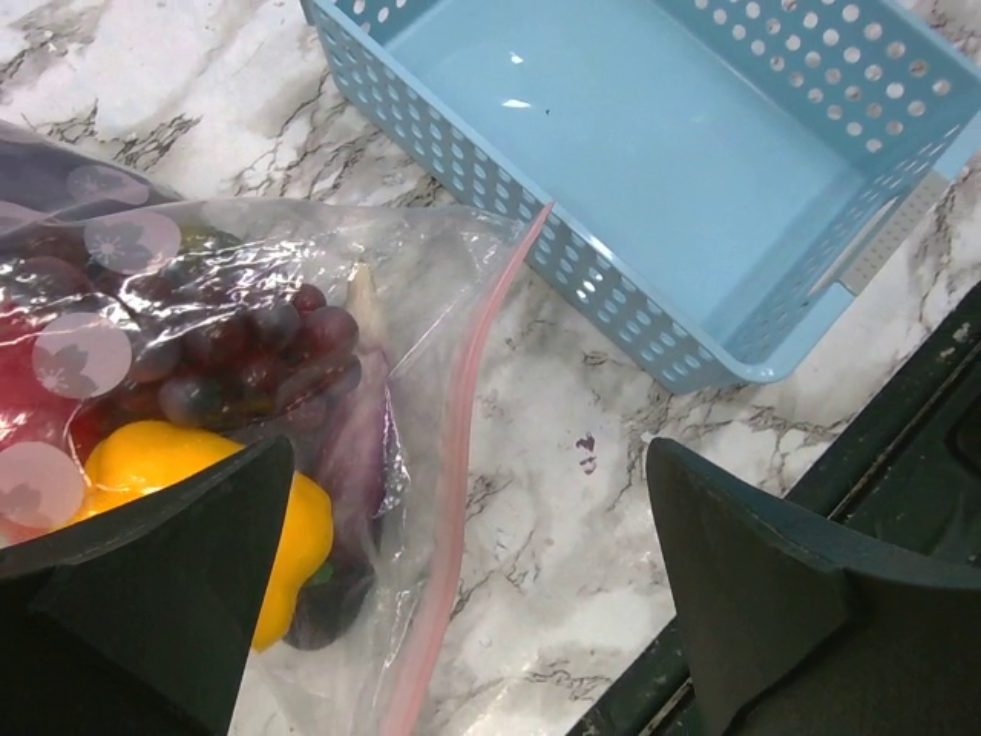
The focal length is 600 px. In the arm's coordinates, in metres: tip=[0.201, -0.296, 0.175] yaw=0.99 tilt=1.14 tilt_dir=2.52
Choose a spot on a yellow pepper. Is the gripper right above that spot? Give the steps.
Yellow pepper: pixel (147, 456)
Going straight down, the gripper lands at: (458, 483)
Error right in the image: about -0.099 m
Error up in the image: about 0.003 m
Image right, in the arm's axes = (cos(yaw), sin(yaw)) = (cos(0.99), sin(0.99)) = (0.549, 0.836)
Image up, in the arm's axes = (-sin(yaw), cos(yaw)) = (-0.836, 0.549)
Move = error right * image right + error up * image up = -0.099 * (0.549, 0.836) + 0.003 * (-0.836, 0.549) = (-0.057, -0.081) m
Target = tip + move = (0.201, -0.296) + (-0.057, -0.081) = (0.144, -0.377) m
Distance to move = sqrt((-0.057)^2 + (-0.081)^2) = 0.099 m
Lined up (within 0.02 m)? 0.099 >= 0.02, so no
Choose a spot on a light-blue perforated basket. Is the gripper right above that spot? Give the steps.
Light-blue perforated basket: pixel (738, 154)
Going straight down, the gripper lands at: (458, 483)
Error right in the image: about 0.167 m
Error up in the image: about 0.203 m
Image right, in the arm's axes = (cos(yaw), sin(yaw)) = (cos(0.99), sin(0.99)) = (0.549, 0.836)
Image up, in the arm's axes = (-sin(yaw), cos(yaw)) = (-0.836, 0.549)
Move = error right * image right + error up * image up = 0.167 * (0.549, 0.836) + 0.203 * (-0.836, 0.549) = (-0.078, 0.251) m
Target = tip + move = (0.201, -0.296) + (-0.078, 0.251) = (0.123, -0.045) m
Distance to move = sqrt((-0.078)^2 + 0.251^2) = 0.263 m
Lined up (within 0.02 m)? 0.263 >= 0.02, so no
